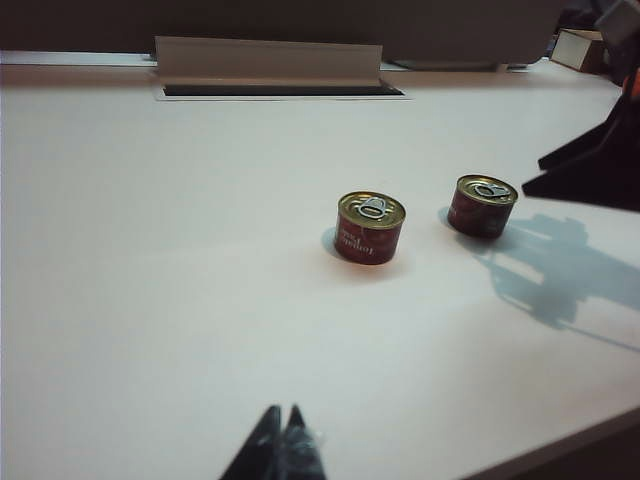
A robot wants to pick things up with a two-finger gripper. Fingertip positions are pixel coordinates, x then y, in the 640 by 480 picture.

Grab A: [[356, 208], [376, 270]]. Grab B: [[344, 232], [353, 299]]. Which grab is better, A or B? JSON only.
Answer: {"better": "A", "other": "finger_hits_object"}

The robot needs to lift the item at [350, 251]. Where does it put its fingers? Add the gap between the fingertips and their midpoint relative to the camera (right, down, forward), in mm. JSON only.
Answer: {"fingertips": [[321, 228], [412, 245]], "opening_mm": 77, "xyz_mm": [31, -4, 377]}

